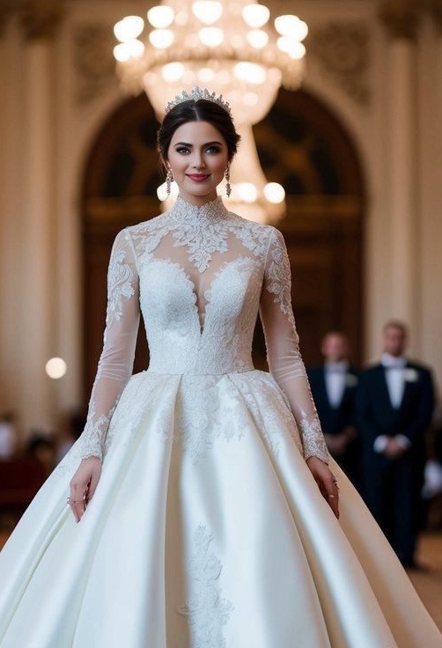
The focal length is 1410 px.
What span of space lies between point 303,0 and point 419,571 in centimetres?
840

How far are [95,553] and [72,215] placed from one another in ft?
45.7

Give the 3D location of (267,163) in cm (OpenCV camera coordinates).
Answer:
(55, -190, 1685)

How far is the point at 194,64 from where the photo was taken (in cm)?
1147

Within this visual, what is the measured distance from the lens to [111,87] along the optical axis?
659 inches

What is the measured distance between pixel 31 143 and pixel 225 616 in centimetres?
1406

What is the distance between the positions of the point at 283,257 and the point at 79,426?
1269 cm

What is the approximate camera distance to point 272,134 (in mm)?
16884

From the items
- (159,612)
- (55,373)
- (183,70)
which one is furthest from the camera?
(55,373)

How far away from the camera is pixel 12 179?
660 inches

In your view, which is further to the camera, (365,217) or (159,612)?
(365,217)

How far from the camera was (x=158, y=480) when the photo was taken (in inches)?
121

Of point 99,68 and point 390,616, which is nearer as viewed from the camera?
point 390,616

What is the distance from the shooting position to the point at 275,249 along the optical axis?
11.4ft

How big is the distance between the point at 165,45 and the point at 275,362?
8.29 meters

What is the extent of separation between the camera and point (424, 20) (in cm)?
1683

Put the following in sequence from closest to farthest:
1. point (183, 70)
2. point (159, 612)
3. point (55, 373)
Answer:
point (159, 612) < point (183, 70) < point (55, 373)

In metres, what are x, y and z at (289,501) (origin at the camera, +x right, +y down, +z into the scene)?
(0.15, 0.39, 3.13)

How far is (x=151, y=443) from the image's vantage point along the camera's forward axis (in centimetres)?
317

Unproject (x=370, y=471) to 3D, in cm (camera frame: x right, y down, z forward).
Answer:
(107, 106, 1014)

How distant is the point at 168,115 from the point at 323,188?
44.4 feet

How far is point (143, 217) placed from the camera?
16.8 m

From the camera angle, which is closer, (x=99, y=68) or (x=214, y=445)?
(x=214, y=445)
